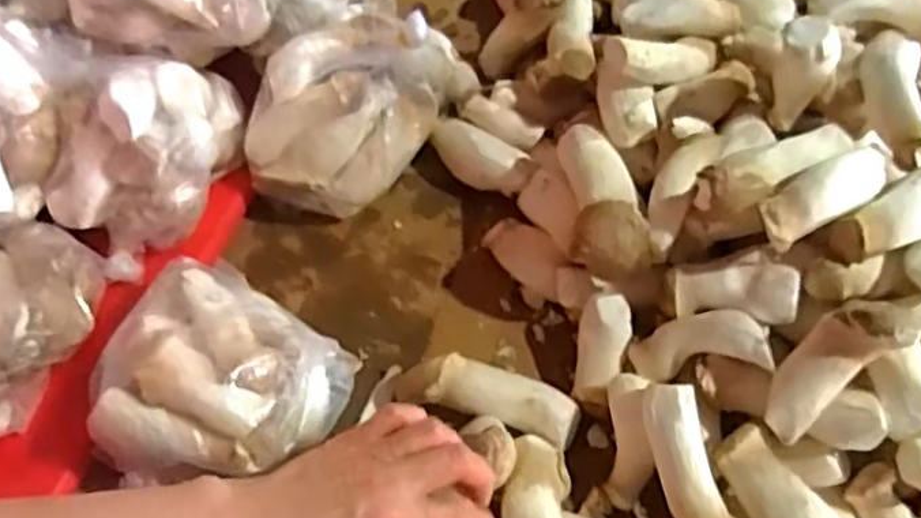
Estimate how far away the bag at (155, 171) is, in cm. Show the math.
Endpoints: (134, 55), (135, 262)
True size ≈ 14.8 cm
Apparent size = sqrt((135 - 134)^2 + (262 - 55)^2) = 207 px
Focal length ≈ 840 px
Depth = focal length * true size / apparent size = 840 * 14.8 / 207 = 60.1 cm
